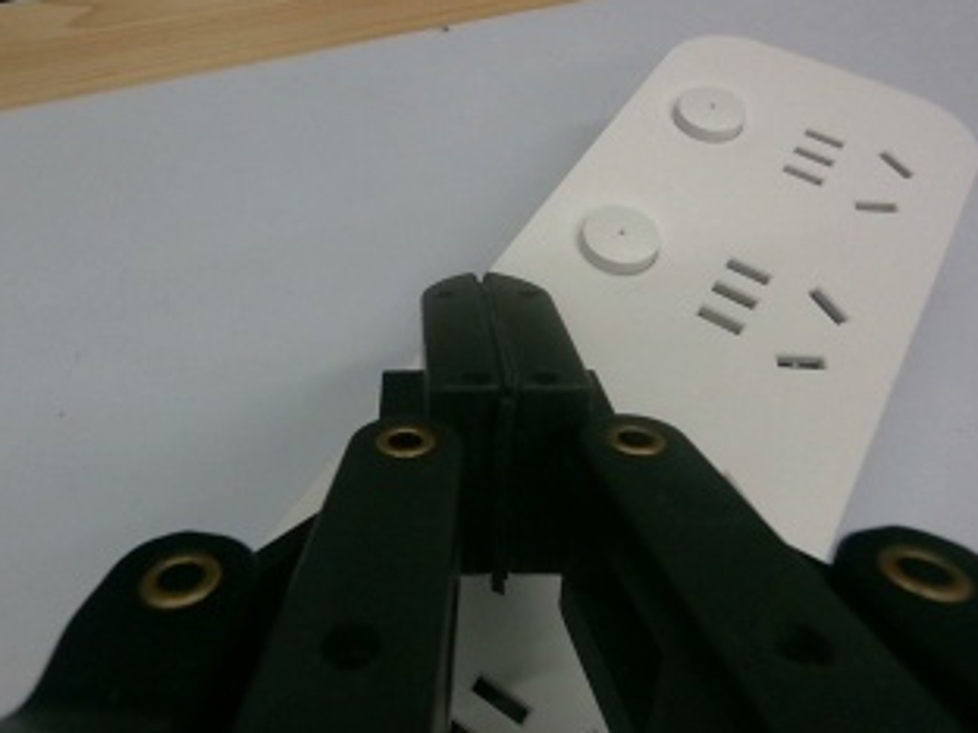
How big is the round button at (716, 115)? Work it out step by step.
Real size ≈ 1.4 cm
Opposite edges: (675, 115), (744, 115)
Apparent size = 744 - 675 = 69 px
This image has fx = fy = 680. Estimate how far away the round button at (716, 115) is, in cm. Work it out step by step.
Distance = focal length · real size / apparent size = 680 · 1.4 / 69 = 13.8 cm
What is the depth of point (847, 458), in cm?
10.2
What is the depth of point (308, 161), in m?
0.18
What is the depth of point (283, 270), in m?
0.16
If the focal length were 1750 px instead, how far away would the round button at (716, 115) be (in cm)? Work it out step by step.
Distance = focal length · real size / apparent size = 1750 · 1.4 / 69 = 35.5 cm
